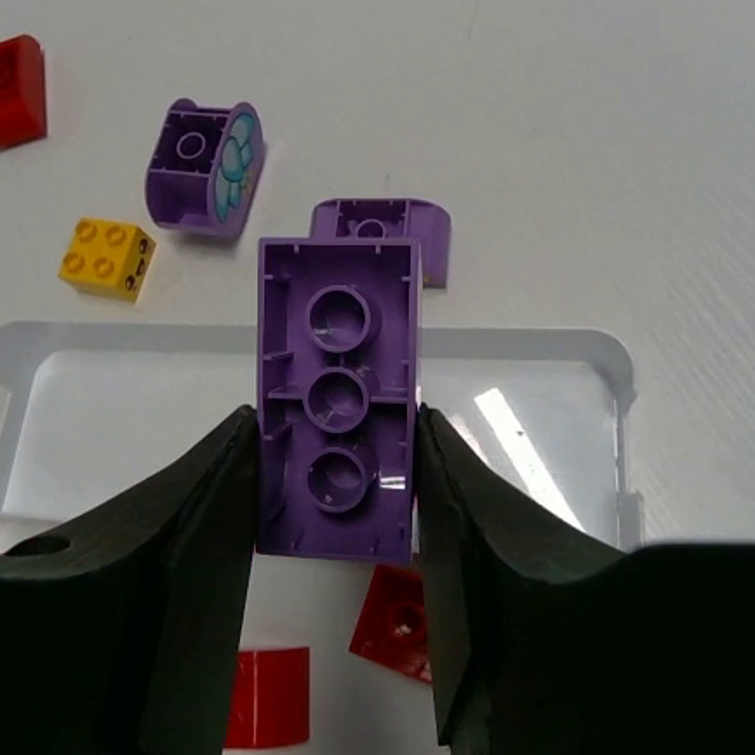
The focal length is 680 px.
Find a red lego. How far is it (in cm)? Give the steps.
Location: (7, 106)
Opposite edges: (3, 43), (8, 147)
Size in the image = sqrt((8 - 3)^2 + (147 - 43)^2) = 104 px
True size: about 5.7 cm
Depth = focal length * true size / size in the image = 680 * 5.7 / 104 = 37.3 cm
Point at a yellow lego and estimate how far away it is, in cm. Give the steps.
Location: (108, 258)
Opposite edges: (70, 244), (145, 271)
Size in the image = sqrt((145 - 70)^2 + (271 - 244)^2) = 80 px
True size: about 3.6 cm
Depth = focal length * true size / size in the image = 680 * 3.6 / 80 = 30.6 cm
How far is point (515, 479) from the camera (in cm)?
26.2
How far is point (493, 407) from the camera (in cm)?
27.3
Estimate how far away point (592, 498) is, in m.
0.255
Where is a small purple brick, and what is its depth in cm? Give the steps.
Location: (207, 155)
Opposite edges: (193, 232), (216, 109)
Size in the image = sqrt((216 - 193)^2 + (232 - 109)^2) = 125 px
True size: about 5.4 cm
Depth = focal length * true size / size in the image = 680 * 5.4 / 125 = 29.4 cm
